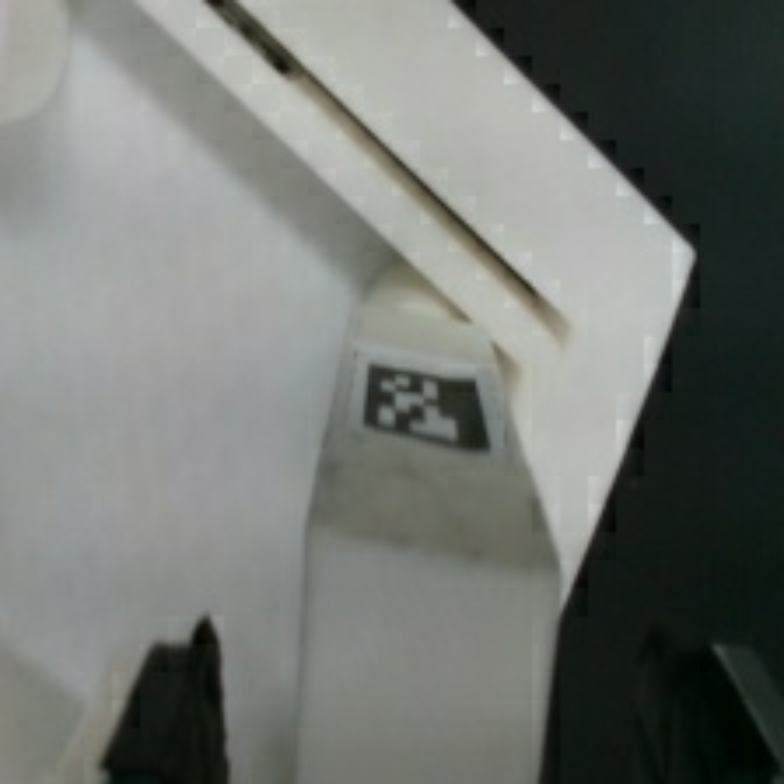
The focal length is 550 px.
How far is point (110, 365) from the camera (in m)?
0.153
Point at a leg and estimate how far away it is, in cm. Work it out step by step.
Pixel: (428, 526)
Opposite edges: (309, 521), (543, 533)
Apparent span = sqrt((543 - 309)^2 + (533 - 521)^2) = 234 px
Real span ≈ 2.9 cm
Depth = focal length * real span / apparent span = 550 * 2.9 / 234 = 6.8 cm
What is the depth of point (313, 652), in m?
0.064
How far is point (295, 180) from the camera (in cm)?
14.4
